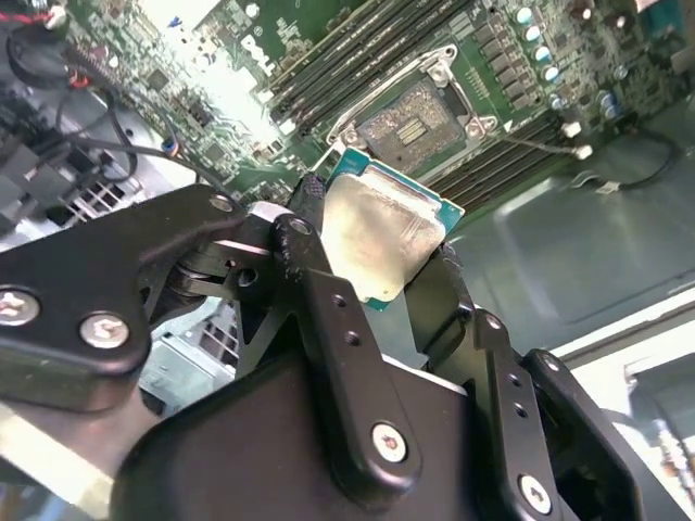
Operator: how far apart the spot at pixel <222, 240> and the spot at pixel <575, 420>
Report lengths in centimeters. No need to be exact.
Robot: Roughly 9 centimeters in a straight line.
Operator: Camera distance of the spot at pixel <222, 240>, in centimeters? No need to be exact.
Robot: Roughly 10 centimeters from the viewpoint.
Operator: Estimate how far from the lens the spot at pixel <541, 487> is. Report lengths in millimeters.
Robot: That's 68 millimeters.
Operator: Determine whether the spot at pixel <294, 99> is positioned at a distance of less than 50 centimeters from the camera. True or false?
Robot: true
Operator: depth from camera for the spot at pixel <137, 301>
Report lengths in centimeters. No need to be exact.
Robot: About 7 centimeters.
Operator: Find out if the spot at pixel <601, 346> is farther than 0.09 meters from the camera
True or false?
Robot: true
